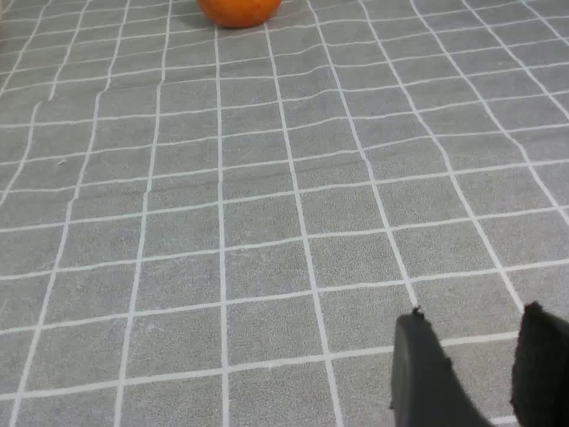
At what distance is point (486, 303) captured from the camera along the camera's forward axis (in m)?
0.264

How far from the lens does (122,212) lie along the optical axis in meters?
0.312

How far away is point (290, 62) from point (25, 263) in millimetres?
269

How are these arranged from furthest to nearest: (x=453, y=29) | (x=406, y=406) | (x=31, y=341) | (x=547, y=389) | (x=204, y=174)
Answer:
1. (x=453, y=29)
2. (x=204, y=174)
3. (x=31, y=341)
4. (x=547, y=389)
5. (x=406, y=406)

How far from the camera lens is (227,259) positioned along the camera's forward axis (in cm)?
28.5

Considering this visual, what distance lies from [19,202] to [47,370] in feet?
0.415

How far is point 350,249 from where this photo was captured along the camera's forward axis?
0.291 metres

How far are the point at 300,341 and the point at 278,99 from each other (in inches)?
8.40

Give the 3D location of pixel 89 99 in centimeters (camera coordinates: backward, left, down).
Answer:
(-42.0, 15.5, -9.0)

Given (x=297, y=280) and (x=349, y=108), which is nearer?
(x=297, y=280)

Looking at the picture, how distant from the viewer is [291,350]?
0.808ft

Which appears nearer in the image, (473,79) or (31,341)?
(31,341)

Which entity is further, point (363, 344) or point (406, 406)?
point (363, 344)

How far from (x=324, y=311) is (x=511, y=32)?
1.138ft

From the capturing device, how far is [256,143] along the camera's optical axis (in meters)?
0.360

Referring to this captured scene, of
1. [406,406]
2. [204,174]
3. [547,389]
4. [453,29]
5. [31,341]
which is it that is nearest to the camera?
[406,406]

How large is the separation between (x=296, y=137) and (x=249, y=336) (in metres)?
0.161

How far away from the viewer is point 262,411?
8.86 inches

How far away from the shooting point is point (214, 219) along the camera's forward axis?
0.307 m

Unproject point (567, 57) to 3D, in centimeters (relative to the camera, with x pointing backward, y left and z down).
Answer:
(-44.5, -22.5, -12.4)

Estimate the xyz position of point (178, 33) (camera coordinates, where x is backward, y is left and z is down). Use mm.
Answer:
(-514, 102, -173)

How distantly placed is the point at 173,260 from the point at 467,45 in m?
0.323

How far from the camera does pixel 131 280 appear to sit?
0.275 m
